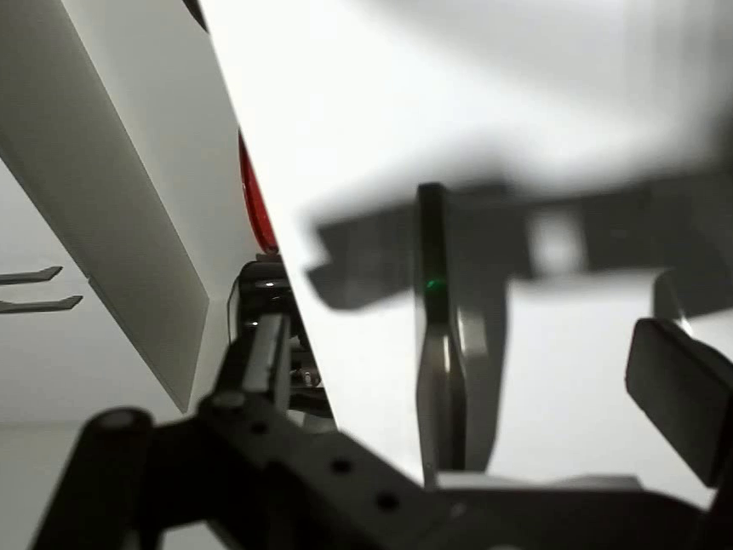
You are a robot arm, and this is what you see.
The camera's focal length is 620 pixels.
<question>For this image, determine the depth of the spot at pixel (119, 239). Answer in centimetres. Leave out the unit.</question>
<answer>110.9</answer>
<question>Depth to the spot at pixel (616, 502), please. Answer in centimetres. Leave out the unit.</question>
<answer>9.6</answer>
<question>Of the spot at pixel (234, 283) and the spot at pixel (647, 354), which one is farther from the camera?</question>
<answer>spot at pixel (234, 283)</answer>
<question>Out of the spot at pixel (239, 452) and the spot at pixel (87, 57), which is closer in?</question>
<answer>spot at pixel (239, 452)</answer>
<question>The spot at pixel (36, 380) is how far from the camera in centimetres? Leave out the unit.</question>
<answer>128.7</answer>
